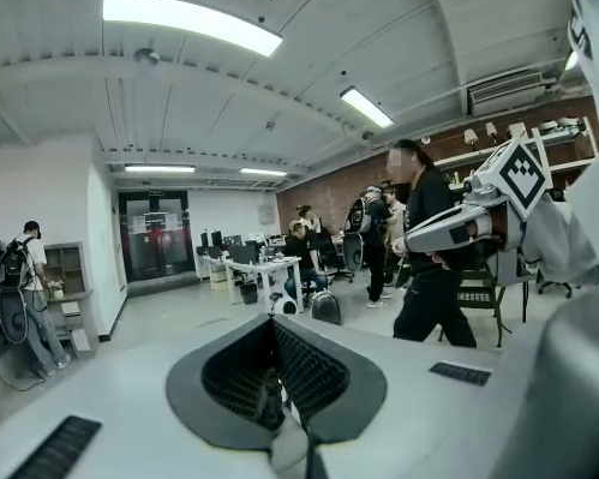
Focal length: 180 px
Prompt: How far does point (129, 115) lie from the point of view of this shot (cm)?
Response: 140 cm

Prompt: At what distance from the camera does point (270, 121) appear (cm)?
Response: 253 cm

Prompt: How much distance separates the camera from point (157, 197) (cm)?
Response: 397 cm

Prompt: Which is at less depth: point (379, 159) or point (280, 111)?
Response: Point (280, 111)

